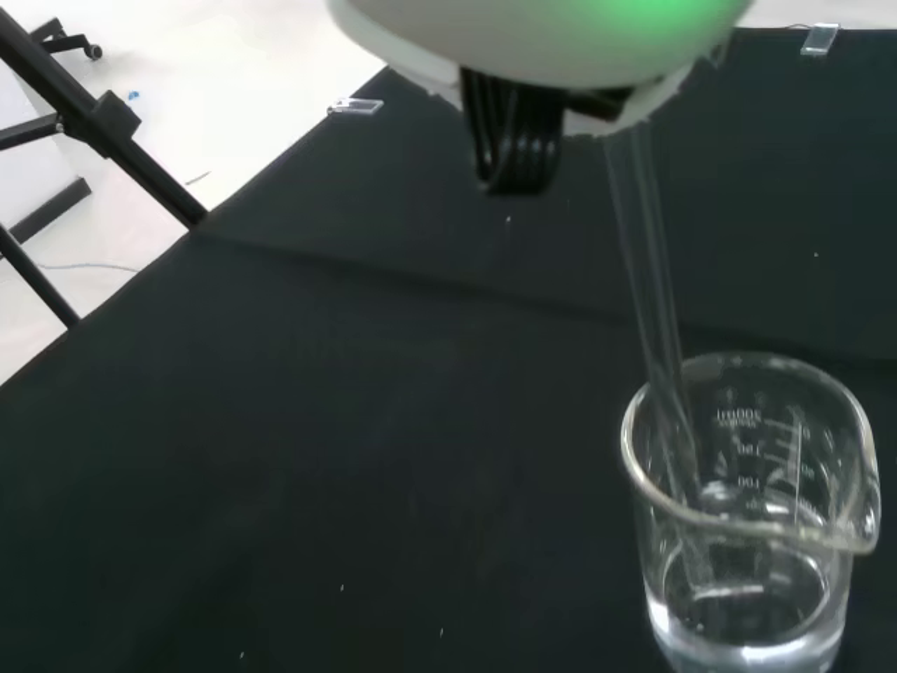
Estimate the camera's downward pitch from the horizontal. ~40°
